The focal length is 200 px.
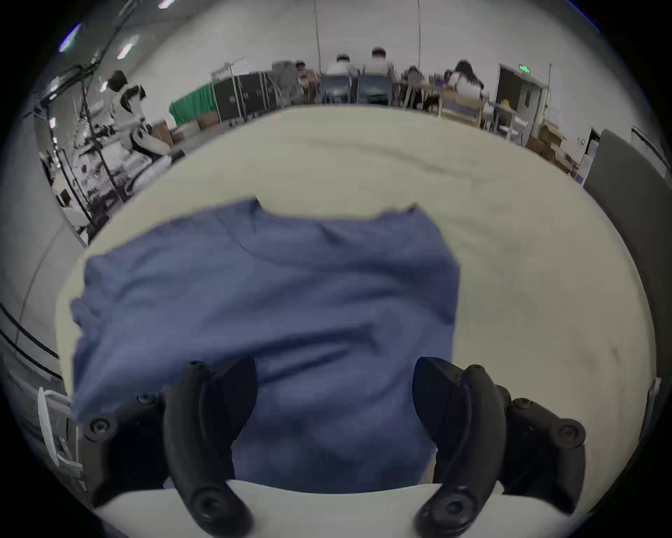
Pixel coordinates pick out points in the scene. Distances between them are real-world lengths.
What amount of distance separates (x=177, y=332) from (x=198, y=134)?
7.109m

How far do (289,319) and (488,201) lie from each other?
0.969ft

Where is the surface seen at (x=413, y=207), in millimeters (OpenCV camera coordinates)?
(84, -68, 199)

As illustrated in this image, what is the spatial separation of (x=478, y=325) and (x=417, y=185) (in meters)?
0.194

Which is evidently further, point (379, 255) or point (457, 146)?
point (457, 146)

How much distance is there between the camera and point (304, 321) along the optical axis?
139 mm

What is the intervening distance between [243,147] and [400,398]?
1.842 feet

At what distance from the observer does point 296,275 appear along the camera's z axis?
0.159 metres

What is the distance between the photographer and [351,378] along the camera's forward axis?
12.3 cm

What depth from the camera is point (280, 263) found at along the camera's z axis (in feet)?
0.564

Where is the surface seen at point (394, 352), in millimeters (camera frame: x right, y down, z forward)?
(40, 56, 124)

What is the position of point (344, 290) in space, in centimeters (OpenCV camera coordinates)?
(0.6, 1.6, 15.3)

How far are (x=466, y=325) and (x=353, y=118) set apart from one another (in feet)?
2.331

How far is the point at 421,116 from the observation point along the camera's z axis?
2.312 feet

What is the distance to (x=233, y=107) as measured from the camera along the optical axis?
3.174 metres

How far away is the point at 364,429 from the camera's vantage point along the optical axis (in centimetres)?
10.3

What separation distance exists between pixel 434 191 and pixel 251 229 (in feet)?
0.756

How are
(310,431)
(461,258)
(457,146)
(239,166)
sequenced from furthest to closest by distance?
(457,146) > (239,166) > (461,258) > (310,431)

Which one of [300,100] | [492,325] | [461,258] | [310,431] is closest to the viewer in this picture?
[310,431]

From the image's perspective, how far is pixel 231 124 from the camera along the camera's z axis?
3751 millimetres

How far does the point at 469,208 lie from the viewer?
207 millimetres

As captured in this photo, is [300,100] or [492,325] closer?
[492,325]

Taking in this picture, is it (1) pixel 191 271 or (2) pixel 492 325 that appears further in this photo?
(1) pixel 191 271
